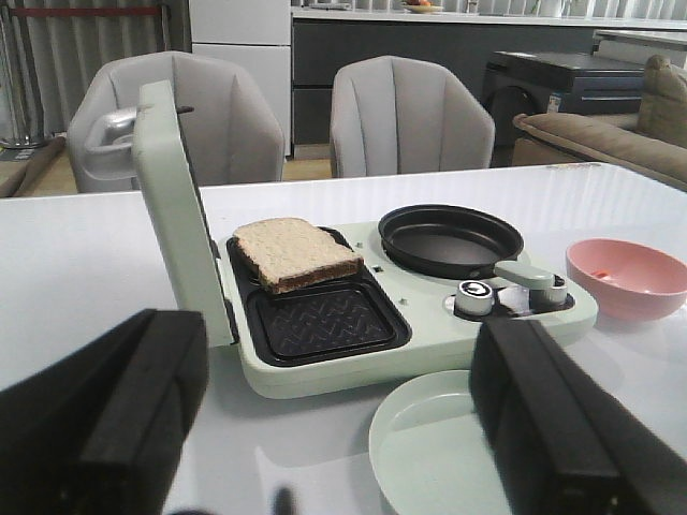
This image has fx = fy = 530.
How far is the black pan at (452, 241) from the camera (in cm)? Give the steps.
True size ≈ 16.6 cm
Edges: (382, 241), (523, 241)
Size in the image = 523 − 382 = 141 px
Distance = focal length × true size ÷ size in the image = 530 × 16.6 ÷ 141 = 62.4 cm
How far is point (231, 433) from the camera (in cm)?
42.5
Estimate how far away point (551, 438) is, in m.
0.076
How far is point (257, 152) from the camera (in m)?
1.286
